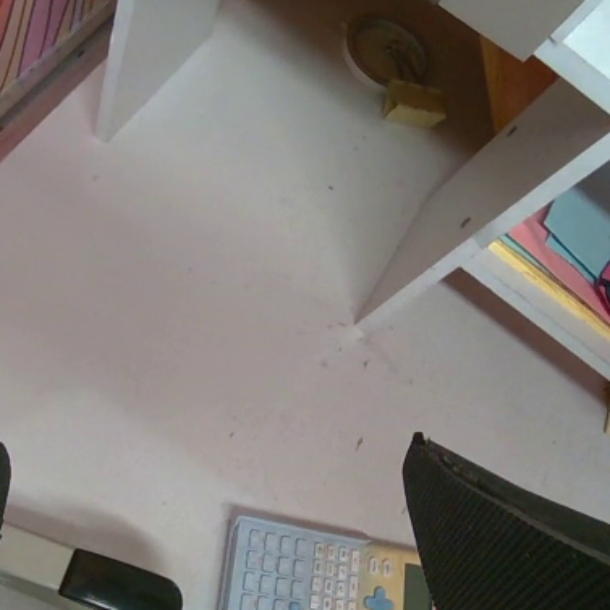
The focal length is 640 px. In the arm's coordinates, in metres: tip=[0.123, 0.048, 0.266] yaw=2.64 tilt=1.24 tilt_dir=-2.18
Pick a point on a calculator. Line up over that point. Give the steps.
Calculator: pixel (314, 594)
Where the gripper would land: (81, 543)
Gap right in the image ≈ 0.145 m
Gap up in the image ≈ -0.029 m
Image right, in the arm's axes = (cos(yaw), sin(yaw)) = (cos(2.64), sin(2.64)) = (-0.877, 0.481)
Image up, in the arm's axes = (-sin(yaw), cos(yaw)) = (-0.481, -0.877)
Move = gap right * image right + gap up * image up = 0.145 * (-0.877, 0.481) + (-0.029) * (-0.481, -0.877) = (-0.113, 0.095) m
Target = tip + move = (0.123, 0.048) + (-0.113, 0.095) = (0.010, 0.143) m
Distance to move = sqrt((-0.113)^2 + 0.095^2) = 0.148 m
Lined up already (within 0.02 m)? 0.148 >= 0.02, so no
